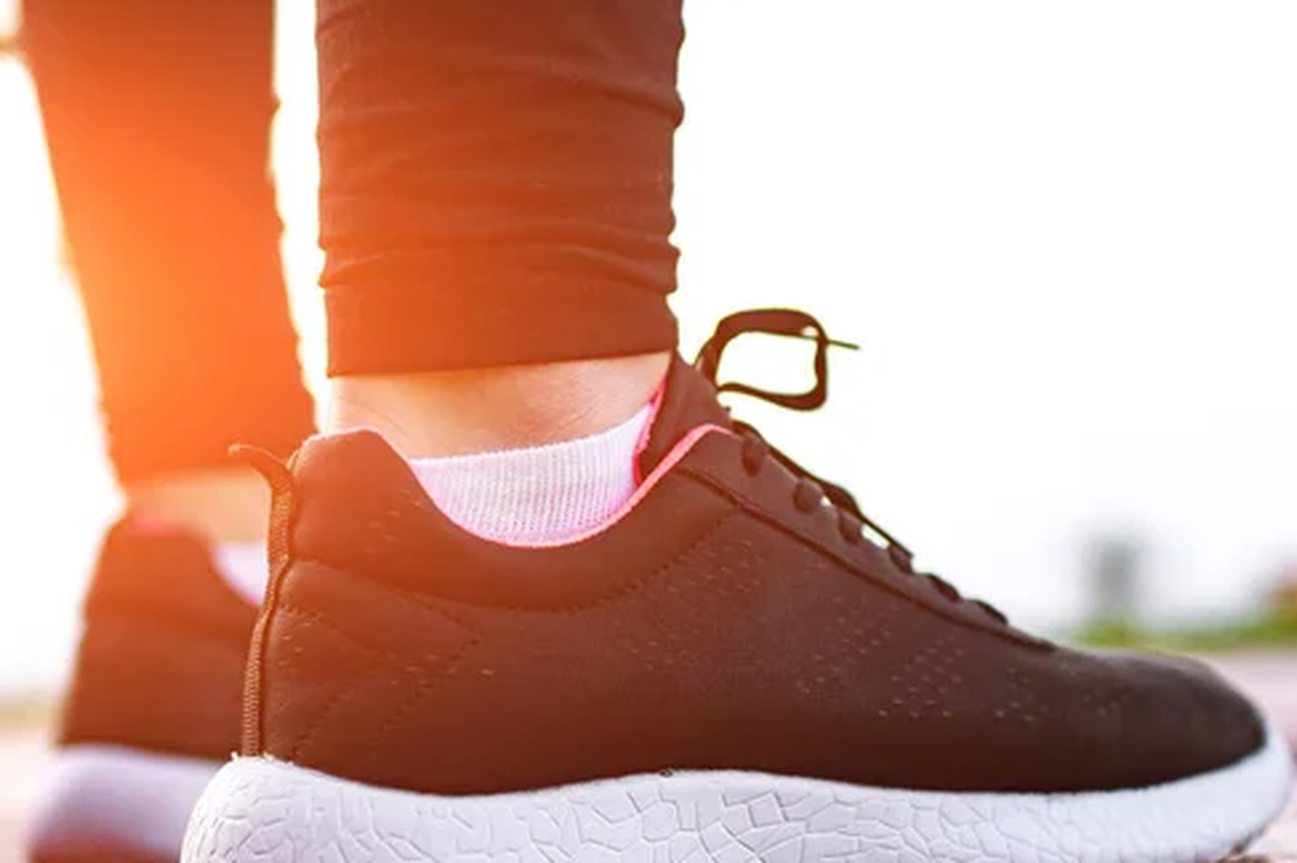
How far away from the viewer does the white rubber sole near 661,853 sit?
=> Roughly 59.3 centimeters.
